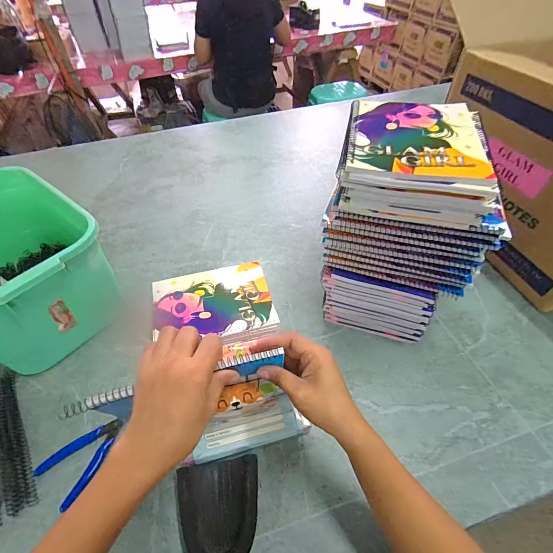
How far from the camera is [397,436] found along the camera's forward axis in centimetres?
43.6

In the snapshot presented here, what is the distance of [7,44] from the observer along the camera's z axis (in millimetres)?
1634

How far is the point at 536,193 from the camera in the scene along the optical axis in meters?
0.539

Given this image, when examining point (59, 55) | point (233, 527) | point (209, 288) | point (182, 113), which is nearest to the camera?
point (233, 527)

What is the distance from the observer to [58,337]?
0.481 m

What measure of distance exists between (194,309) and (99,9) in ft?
7.397

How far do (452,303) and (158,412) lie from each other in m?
0.532

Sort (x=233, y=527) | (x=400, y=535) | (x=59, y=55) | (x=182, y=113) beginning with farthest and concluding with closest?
(x=182, y=113)
(x=59, y=55)
(x=233, y=527)
(x=400, y=535)

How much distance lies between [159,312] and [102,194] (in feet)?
1.727

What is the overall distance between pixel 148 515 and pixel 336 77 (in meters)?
2.701

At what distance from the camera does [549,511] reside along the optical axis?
119.1 centimetres

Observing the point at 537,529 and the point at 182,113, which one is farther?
the point at 182,113

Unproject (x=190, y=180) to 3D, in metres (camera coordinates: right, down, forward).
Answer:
(-0.244, -0.267, 0.880)

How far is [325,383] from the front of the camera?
0.306 meters

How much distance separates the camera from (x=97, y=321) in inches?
20.58

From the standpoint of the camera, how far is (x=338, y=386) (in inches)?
12.16

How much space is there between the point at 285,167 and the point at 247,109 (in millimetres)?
1060

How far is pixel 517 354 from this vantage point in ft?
1.708

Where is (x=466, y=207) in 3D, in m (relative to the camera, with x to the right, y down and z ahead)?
(0.205, -0.074, 0.354)

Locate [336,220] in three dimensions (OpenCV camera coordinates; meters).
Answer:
(0.078, -0.073, 0.426)

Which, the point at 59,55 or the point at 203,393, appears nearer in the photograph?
the point at 203,393

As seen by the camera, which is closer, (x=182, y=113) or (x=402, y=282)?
(x=402, y=282)

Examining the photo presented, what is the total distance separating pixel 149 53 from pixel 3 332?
1.922 m
